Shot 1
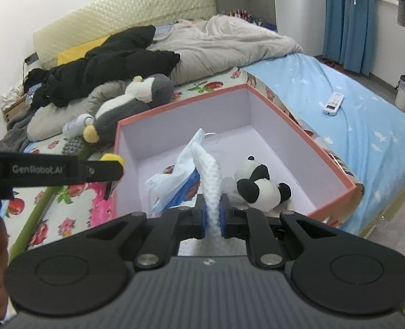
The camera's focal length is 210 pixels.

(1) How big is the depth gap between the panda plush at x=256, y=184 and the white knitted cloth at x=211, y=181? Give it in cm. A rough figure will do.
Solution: 17
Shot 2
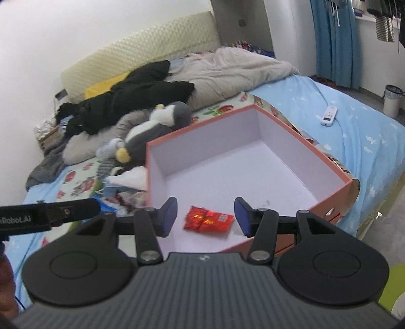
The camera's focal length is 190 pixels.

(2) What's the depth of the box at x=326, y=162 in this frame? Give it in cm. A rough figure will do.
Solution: 27
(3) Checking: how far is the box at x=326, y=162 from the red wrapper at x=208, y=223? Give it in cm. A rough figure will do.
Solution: 25
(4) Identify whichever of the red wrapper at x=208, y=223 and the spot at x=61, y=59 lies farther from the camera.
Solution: spot at x=61, y=59
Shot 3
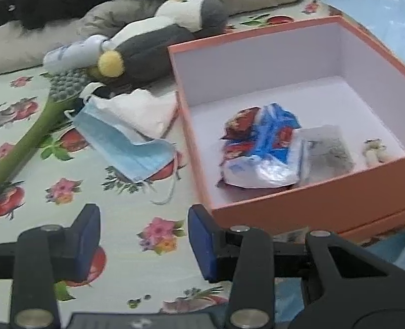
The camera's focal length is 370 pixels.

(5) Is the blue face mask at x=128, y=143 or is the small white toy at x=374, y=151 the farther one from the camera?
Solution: blue face mask
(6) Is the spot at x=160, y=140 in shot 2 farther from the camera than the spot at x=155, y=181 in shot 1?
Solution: Yep
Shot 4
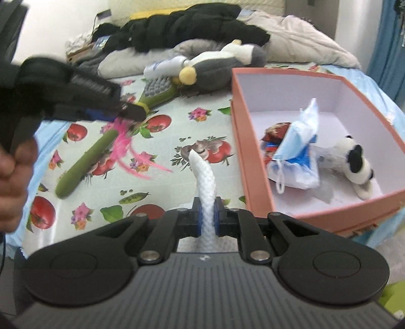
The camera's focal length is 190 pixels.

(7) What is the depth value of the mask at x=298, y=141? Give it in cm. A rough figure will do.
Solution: 24
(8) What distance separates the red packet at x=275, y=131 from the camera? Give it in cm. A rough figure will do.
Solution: 34
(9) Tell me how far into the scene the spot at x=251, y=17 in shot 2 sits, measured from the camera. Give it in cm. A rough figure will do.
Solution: 169
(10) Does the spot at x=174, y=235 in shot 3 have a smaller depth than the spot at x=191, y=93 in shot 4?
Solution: Yep
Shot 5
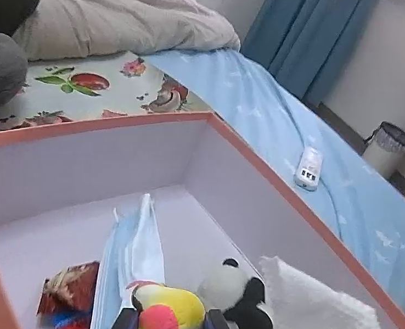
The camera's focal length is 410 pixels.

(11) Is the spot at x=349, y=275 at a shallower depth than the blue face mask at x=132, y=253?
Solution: Nope
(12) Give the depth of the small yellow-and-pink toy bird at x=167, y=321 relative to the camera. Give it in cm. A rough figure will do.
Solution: 14
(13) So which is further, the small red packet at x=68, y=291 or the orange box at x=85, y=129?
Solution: orange box
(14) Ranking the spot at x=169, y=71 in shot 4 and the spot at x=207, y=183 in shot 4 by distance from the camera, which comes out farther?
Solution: spot at x=169, y=71 in shot 4
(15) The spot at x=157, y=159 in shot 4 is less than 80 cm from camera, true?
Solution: Yep
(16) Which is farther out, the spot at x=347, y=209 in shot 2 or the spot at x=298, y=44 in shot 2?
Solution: spot at x=298, y=44 in shot 2
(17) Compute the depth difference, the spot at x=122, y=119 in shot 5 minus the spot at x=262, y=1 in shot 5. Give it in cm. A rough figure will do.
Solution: -203
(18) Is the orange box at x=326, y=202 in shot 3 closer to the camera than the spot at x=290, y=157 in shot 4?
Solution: Nope
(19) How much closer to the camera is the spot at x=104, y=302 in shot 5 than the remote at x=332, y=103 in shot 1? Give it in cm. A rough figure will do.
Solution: 21
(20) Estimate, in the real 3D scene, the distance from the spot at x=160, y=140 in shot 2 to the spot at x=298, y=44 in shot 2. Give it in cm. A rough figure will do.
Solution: 215
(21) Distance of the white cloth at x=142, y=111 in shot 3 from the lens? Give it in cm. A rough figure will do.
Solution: 58
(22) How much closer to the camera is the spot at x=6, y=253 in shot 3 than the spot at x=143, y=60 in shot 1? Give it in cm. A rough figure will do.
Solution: 56
